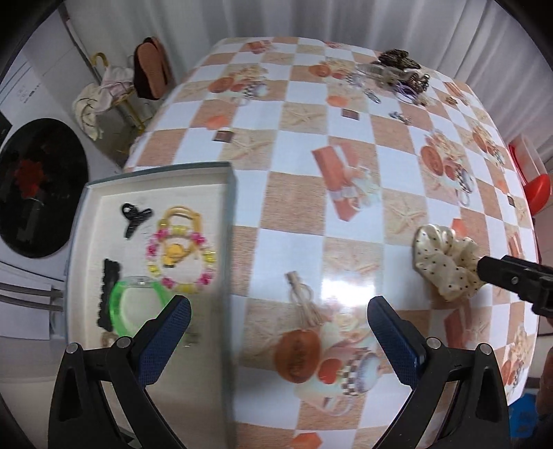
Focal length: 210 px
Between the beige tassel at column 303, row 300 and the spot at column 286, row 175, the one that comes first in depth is the beige tassel at column 303, row 300.
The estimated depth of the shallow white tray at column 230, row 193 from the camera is 19.0 cm.
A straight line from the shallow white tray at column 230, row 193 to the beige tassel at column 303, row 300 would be 11.9 cm long.
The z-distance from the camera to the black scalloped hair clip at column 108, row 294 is 17.6 cm.
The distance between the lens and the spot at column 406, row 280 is 18.9 cm.
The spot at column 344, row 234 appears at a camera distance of 20.6 cm.
